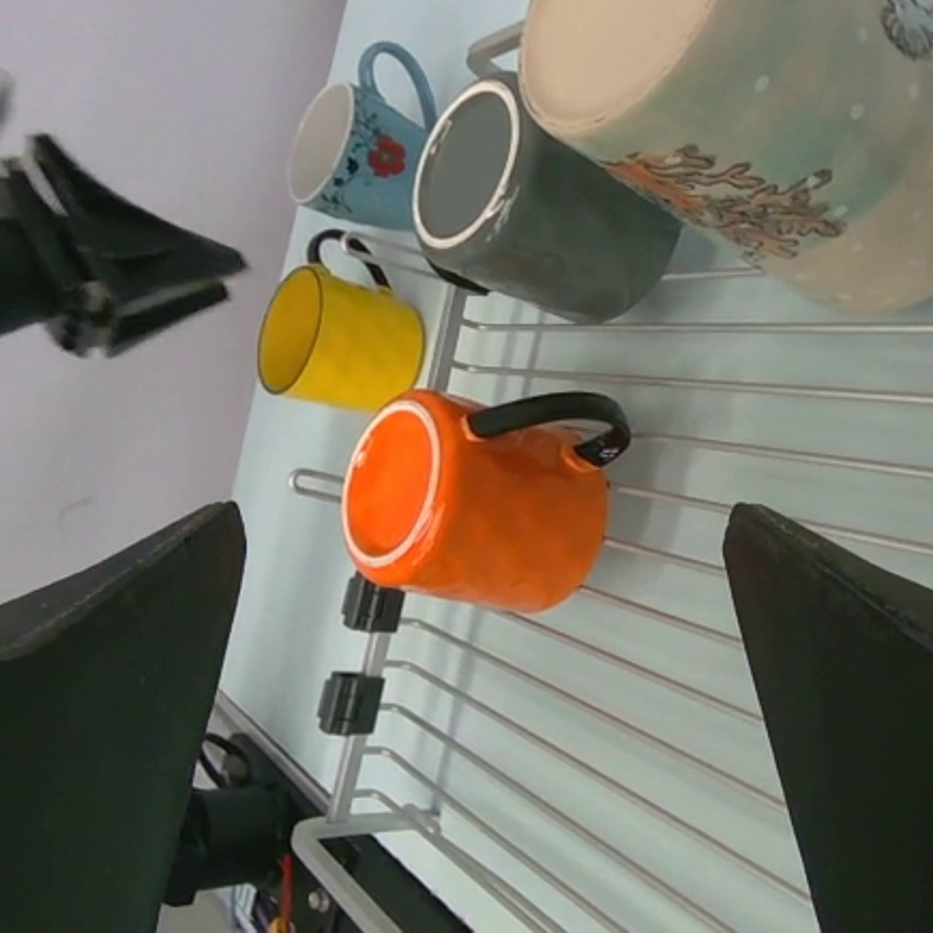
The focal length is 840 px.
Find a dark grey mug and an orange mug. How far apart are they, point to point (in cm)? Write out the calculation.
Dark grey mug: at (515, 215), depth ≈ 32.1 cm
Orange mug: at (477, 505), depth ≈ 32.0 cm
Gap in the image plane ≈ 11.1 cm
Depth gap = 32.1 − 32.0 = 0.1 cm
Total distance = √(gap in the image plane² + depth gap²) = √(11.1² + 0.1²) = 11.1 cm
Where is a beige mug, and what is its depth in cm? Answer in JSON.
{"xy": [749, 76], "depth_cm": 19.1}
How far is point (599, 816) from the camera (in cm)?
38.6
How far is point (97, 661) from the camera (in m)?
0.096
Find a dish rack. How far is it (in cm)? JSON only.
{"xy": [569, 760], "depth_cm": 40.4}
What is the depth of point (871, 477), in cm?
31.7
